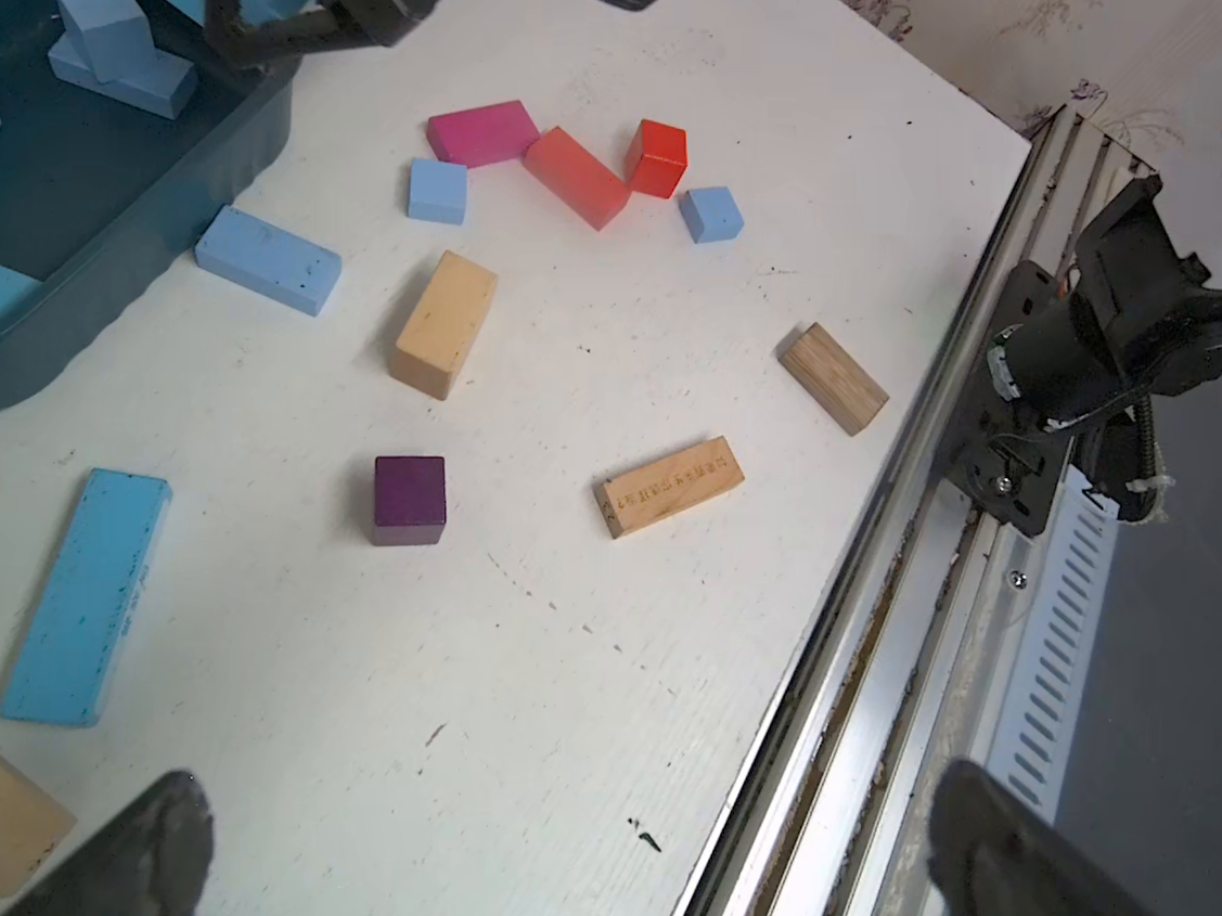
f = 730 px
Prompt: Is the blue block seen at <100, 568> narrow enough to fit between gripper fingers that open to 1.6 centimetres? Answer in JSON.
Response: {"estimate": false}

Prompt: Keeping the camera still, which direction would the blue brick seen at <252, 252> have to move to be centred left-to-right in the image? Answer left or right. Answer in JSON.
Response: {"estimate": "right"}

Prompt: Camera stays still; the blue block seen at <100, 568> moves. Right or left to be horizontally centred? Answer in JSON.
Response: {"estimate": "right"}

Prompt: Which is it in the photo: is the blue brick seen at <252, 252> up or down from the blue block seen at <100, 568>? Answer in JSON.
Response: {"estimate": "up"}

